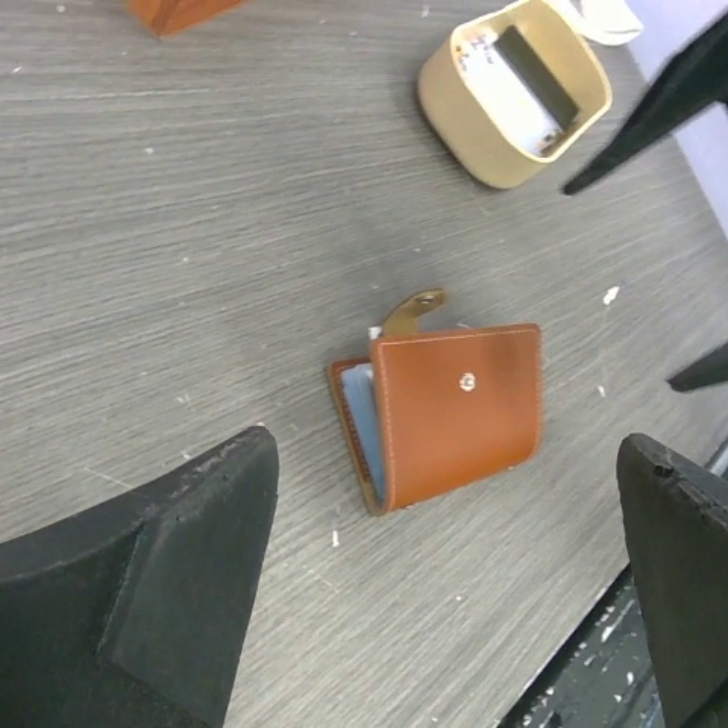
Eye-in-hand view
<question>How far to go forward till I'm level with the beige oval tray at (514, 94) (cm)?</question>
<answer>About 38 cm</answer>
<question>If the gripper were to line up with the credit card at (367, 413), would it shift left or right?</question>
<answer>Left</answer>
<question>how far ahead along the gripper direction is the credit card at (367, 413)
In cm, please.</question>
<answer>About 9 cm</answer>
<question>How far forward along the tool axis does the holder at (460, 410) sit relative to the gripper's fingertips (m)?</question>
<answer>About 0.10 m</answer>
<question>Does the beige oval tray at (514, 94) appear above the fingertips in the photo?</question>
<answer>Yes</answer>
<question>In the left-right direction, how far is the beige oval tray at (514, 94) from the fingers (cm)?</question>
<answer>Right by 5 cm</answer>
